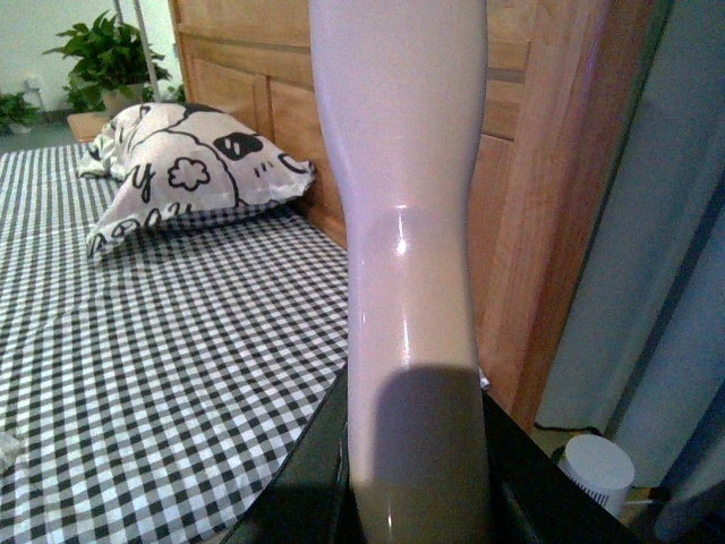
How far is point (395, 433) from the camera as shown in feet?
0.23

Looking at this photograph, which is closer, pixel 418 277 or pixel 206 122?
pixel 418 277

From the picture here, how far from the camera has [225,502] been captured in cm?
37.3

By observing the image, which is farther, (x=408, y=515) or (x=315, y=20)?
(x=315, y=20)

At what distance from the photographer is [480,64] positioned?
3.77 inches

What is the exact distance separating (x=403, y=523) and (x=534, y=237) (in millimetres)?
380

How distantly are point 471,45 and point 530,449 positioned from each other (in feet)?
0.26

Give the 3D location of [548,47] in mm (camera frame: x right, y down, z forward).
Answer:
(144, -179, 347)

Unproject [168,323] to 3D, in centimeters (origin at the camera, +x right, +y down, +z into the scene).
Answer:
(-25.0, 5.9, 57.9)

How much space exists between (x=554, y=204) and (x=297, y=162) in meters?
0.55

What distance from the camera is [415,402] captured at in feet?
0.23

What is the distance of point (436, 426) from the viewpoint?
0.07 metres

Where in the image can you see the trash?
(8, 450)

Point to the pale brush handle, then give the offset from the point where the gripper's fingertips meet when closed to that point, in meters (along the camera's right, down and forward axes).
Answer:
(401, 227), offset (-0.001, -0.032, -0.019)

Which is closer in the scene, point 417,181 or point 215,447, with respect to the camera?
point 417,181

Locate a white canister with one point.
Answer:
(596, 473)

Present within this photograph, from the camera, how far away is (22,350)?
1.764 ft

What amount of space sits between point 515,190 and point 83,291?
0.61 metres

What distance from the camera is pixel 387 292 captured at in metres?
0.08

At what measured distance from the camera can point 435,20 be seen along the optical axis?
0.09m
